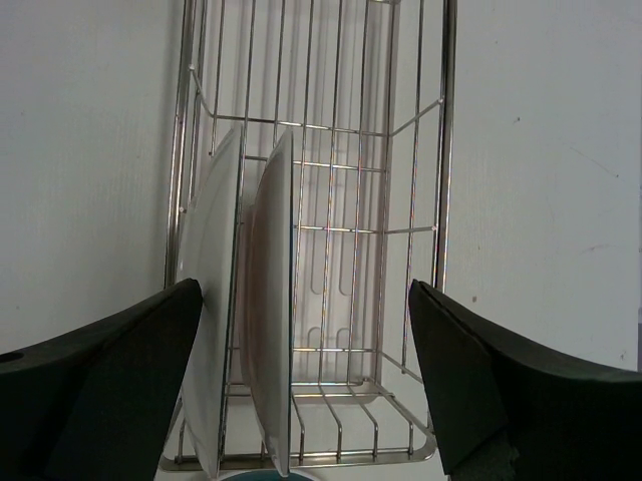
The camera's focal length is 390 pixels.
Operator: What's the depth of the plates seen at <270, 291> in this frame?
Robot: 159 mm
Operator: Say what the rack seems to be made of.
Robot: The rack seems to be made of shiny metal wire.
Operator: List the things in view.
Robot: Wire dish rack, two plates, white surface, black gripper fingers, part of a blue object
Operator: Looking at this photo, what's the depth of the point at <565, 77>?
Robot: 449 mm
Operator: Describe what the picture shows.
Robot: Two white plates stand upright in a metal wire dish rack on a white surface, with black gripper fingers on either side of the view.
